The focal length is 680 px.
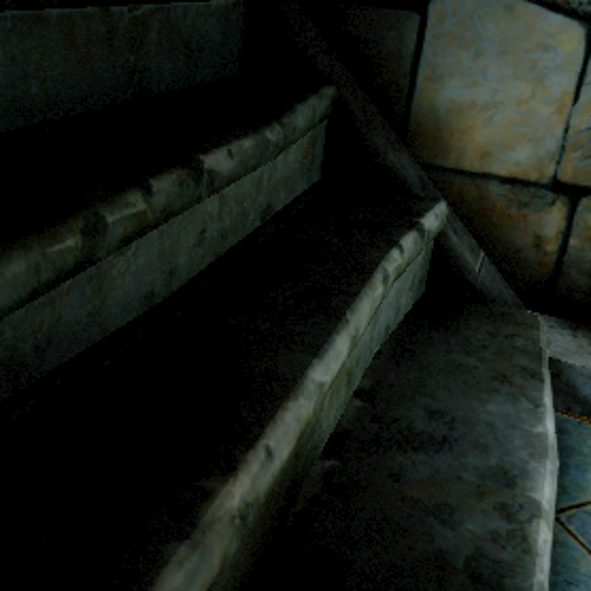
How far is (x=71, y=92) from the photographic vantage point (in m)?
1.24

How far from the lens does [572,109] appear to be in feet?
6.47

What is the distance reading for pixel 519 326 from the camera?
1855 millimetres

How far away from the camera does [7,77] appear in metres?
1.08

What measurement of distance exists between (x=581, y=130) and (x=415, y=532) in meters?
1.35

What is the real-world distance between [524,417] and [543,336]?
42cm

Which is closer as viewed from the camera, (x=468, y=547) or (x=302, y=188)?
(x=468, y=547)

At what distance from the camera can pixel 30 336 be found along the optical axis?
86 cm

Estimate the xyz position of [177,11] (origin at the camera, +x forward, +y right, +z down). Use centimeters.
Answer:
(151, -28, -66)

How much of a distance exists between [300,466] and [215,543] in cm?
43

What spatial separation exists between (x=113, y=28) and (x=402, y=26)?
1.04 m

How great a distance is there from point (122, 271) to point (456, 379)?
846 mm

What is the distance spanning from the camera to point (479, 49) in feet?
6.53

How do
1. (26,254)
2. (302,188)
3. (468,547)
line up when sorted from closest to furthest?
(26,254), (468,547), (302,188)

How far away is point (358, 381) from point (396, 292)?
0.28m

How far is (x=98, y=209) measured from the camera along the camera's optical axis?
0.93m

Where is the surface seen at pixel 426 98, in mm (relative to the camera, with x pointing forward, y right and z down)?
(2097, 392, -614)

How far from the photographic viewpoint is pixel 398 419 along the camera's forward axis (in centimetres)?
140

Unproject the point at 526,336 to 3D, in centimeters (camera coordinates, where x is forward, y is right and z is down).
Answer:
(180, 57, 10)

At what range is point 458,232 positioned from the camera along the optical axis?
6.79 feet

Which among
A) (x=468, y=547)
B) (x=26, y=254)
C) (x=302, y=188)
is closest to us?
(x=26, y=254)
